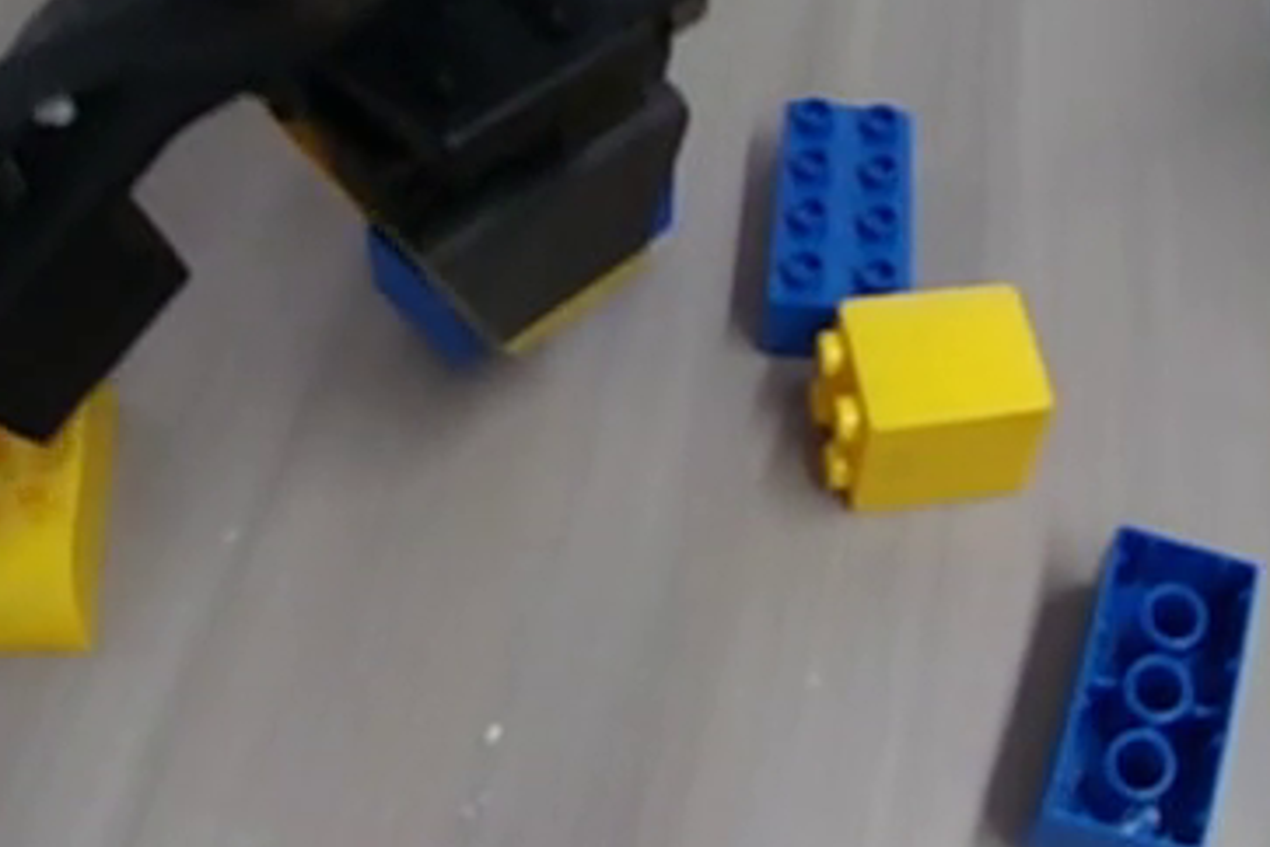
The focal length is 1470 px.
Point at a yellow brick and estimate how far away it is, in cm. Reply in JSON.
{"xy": [935, 400], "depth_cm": 27.5}
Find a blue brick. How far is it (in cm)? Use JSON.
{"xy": [1159, 680], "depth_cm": 24.5}
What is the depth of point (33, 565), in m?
0.28
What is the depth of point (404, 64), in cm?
22.3
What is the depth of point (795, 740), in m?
0.26
